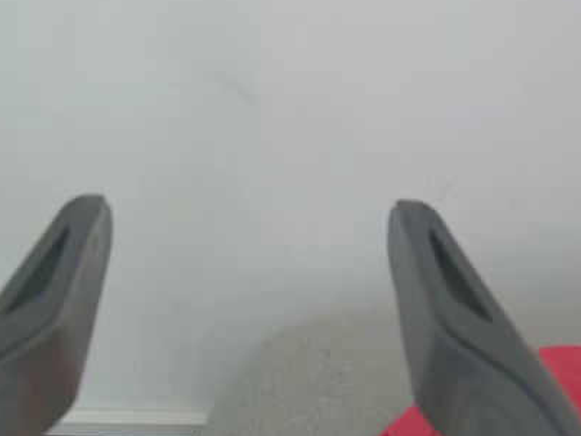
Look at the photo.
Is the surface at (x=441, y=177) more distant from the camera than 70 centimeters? no
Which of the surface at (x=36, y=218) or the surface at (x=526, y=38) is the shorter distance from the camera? the surface at (x=526, y=38)
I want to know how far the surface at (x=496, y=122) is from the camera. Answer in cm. ~49.6 centimeters
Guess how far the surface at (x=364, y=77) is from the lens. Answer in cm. ~47.5 centimeters
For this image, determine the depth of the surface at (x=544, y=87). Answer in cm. ~47.8 centimeters
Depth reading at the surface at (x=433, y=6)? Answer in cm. ~44.4 centimeters
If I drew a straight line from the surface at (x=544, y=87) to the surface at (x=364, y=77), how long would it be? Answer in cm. ~12.0 centimeters
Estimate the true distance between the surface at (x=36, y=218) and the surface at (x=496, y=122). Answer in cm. ~35.2 centimeters
